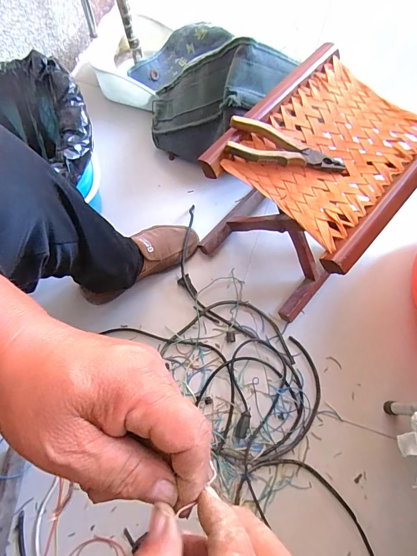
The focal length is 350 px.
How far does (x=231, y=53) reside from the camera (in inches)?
23.71

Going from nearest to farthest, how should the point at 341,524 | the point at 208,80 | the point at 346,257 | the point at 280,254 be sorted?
the point at 346,257 < the point at 341,524 < the point at 208,80 < the point at 280,254

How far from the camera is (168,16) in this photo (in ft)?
3.782

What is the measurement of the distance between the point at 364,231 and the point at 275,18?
1540 mm

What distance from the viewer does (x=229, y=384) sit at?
0.661m

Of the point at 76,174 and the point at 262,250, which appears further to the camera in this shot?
the point at 262,250

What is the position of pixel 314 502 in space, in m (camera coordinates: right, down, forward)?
(0.182, 0.385, 0.596)

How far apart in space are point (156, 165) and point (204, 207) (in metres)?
0.155

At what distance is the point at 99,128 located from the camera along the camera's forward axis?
869 mm

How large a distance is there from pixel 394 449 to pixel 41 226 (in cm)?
68.1

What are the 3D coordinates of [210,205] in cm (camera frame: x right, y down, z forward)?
(0.5, -17.0, 81.3)

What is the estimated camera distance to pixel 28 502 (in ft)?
1.890

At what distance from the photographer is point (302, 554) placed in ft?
1.878

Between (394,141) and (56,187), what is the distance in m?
0.461

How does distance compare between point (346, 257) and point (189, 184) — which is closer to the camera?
point (346, 257)

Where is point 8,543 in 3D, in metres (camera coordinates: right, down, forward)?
(-0.321, 0.427, 0.558)

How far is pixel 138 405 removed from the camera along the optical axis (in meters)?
0.165

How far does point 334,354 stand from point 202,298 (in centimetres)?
28.6

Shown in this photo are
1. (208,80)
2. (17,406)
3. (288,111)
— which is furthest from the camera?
(208,80)

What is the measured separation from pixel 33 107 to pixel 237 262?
493 millimetres

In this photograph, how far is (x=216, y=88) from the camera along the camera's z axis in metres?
0.661

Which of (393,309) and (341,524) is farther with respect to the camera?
(393,309)

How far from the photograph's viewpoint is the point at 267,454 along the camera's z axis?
2.030 ft
